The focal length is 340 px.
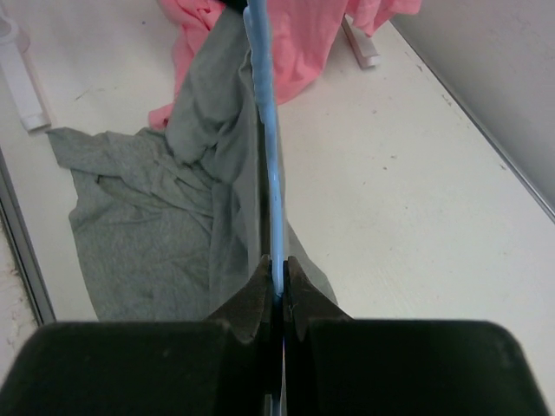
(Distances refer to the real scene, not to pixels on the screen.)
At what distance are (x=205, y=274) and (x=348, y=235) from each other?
0.20 meters

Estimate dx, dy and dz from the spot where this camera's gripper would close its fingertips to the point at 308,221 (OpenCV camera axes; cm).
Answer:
(3.9, -0.8, 33.1)

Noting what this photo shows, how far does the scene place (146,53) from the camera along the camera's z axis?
550mm

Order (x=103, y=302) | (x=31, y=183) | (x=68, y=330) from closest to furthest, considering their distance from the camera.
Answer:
(x=68, y=330) < (x=103, y=302) < (x=31, y=183)

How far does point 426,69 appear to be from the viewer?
62.3 cm

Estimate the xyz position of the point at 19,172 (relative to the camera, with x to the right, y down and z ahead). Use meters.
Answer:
(-0.349, -0.050, 0.449)

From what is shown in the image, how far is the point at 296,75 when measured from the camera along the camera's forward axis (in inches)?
21.14

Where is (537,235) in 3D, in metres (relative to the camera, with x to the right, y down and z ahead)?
(0.398, 0.039, 0.525)

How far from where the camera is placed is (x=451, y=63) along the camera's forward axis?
2.095 feet

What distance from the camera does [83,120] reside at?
490mm

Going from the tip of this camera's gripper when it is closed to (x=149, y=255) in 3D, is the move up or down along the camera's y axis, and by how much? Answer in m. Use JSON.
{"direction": "down", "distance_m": 0.033}

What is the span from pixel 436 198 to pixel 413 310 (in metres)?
0.18

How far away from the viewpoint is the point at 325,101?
0.56 meters

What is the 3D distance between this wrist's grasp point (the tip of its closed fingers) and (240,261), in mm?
264

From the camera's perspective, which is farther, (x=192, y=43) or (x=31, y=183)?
(x=192, y=43)

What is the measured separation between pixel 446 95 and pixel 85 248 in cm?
62.3

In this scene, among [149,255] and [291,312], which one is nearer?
[291,312]

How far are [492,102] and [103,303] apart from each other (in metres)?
0.69

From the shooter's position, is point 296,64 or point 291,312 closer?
point 291,312

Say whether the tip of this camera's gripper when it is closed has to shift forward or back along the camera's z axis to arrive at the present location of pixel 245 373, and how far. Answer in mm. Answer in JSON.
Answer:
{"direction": "back", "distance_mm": 98}

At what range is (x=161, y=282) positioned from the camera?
405 mm

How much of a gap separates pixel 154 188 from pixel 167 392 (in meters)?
0.45

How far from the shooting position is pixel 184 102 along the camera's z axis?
0.43m

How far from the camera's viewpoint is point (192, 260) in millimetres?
423

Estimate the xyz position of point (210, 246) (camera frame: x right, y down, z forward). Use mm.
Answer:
(-92, 47, 440)

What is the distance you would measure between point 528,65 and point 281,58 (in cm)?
39.2

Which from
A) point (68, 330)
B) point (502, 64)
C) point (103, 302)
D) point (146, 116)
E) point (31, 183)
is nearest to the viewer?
point (68, 330)
